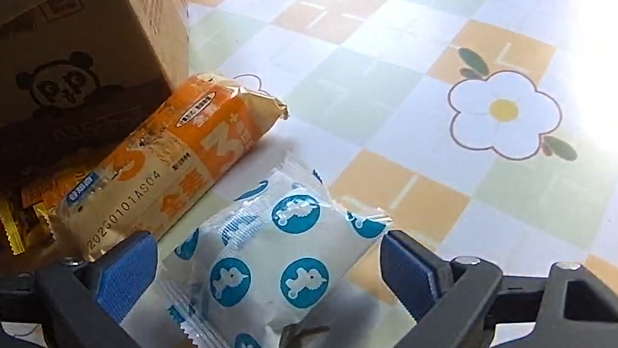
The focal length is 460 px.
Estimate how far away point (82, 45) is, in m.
0.20
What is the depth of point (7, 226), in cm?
20.8
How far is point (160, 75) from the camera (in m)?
0.23
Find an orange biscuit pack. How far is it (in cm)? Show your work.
Position in the image: (178, 160)
Endpoints: (78, 248), (246, 88)
Size in the image = √((246 - 78)² + (248 - 88)²) = 232 px
Physical size ≈ 10.3 cm
Depth = focal length · physical size / size in the image = 460 · 10.3 / 232 = 20.4 cm
